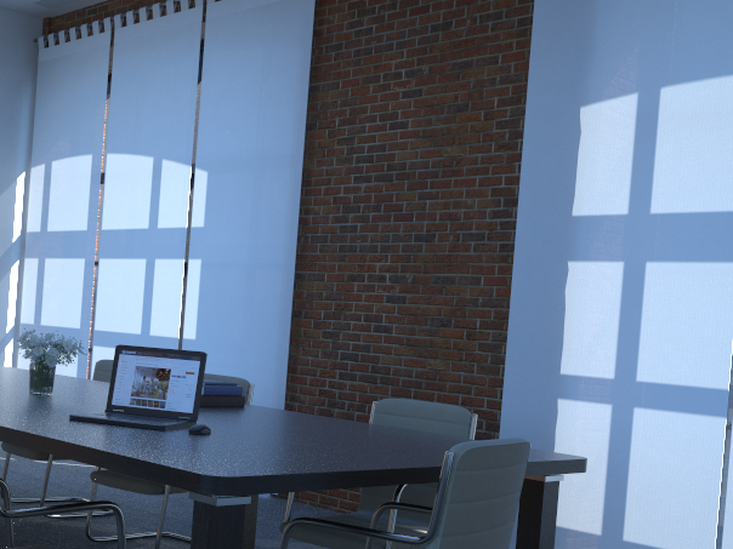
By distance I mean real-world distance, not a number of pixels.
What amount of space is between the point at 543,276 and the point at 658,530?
151 centimetres

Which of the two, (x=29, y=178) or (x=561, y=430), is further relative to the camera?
(x=29, y=178)

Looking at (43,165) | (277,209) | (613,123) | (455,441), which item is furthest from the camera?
(43,165)

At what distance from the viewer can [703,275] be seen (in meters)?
5.50

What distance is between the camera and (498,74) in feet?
21.6

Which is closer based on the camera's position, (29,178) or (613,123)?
(613,123)

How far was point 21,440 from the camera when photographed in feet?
11.0

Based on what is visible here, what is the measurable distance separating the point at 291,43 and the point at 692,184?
327cm

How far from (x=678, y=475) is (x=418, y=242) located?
223 cm

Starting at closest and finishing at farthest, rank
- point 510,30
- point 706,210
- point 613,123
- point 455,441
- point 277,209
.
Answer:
point 455,441 → point 706,210 → point 613,123 → point 510,30 → point 277,209

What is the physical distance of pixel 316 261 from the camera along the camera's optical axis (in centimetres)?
748

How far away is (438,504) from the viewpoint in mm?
2957

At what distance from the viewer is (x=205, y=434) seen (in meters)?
3.71

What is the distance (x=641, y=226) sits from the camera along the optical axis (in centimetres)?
576

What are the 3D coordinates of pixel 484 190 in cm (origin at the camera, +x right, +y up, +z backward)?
(70, 49, -656)

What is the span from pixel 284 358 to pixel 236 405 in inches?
96.6

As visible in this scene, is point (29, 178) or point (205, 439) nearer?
point (205, 439)

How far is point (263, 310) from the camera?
25.2 ft

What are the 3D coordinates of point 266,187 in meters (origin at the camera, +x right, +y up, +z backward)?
(-0.72, 0.63, -7.79)

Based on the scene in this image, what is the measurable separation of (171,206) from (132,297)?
34.0 inches

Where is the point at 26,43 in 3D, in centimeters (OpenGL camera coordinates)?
(-324, 220, -1019)

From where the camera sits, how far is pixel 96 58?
31.1 ft

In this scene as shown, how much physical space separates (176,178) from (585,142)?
3.67m
